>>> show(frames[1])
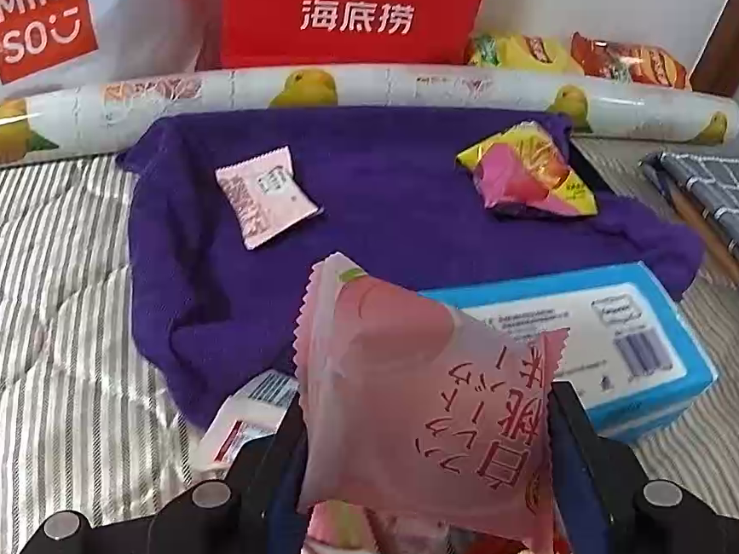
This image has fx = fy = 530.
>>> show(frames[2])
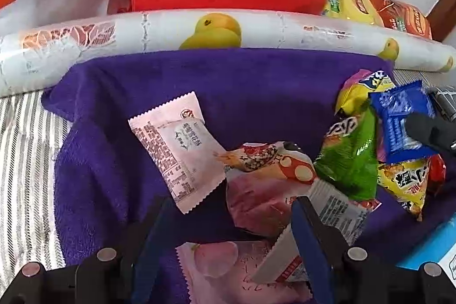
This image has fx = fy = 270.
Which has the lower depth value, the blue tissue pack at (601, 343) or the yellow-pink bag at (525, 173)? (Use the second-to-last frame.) Between the blue tissue pack at (601, 343) and the yellow-pink bag at (525, 173), the lens is nearest to the blue tissue pack.
